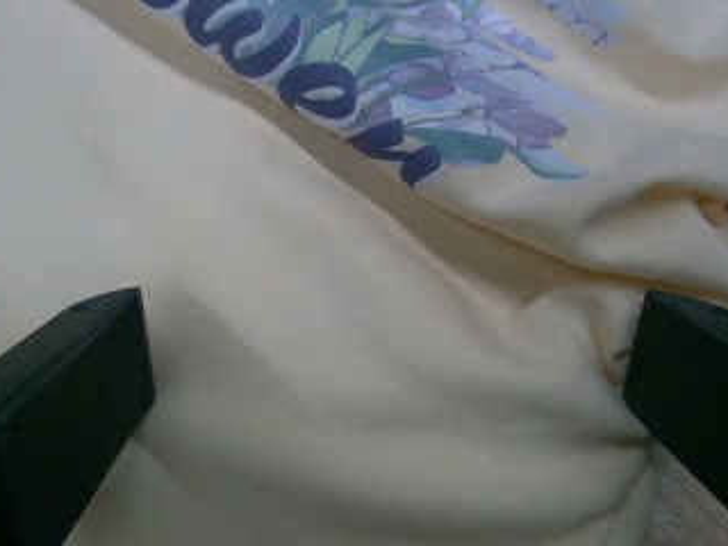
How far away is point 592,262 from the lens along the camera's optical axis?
0.092m

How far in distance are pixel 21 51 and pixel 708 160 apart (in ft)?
0.544

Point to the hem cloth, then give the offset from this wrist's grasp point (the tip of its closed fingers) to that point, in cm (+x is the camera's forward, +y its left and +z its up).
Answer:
(317, 376), offset (-2.0, 1.3, -1.3)

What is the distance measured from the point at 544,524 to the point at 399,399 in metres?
0.032

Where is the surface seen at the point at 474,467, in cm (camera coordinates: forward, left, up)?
(8.9, -2.0, -3.5)

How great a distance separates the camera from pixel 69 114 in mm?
121

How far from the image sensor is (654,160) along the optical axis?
92mm

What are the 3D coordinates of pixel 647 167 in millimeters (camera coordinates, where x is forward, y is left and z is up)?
(91, -51, 19)

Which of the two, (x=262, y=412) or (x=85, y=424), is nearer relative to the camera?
(x=85, y=424)

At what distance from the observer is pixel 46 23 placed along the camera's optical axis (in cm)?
13.5

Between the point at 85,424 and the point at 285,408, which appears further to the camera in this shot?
the point at 285,408

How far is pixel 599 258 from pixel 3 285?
0.383 feet

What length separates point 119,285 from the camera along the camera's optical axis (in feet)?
0.321

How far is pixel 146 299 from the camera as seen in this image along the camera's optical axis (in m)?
0.097

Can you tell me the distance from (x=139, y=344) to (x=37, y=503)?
30 mm

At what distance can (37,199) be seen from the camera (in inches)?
4.27

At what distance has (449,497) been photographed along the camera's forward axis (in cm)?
8.6
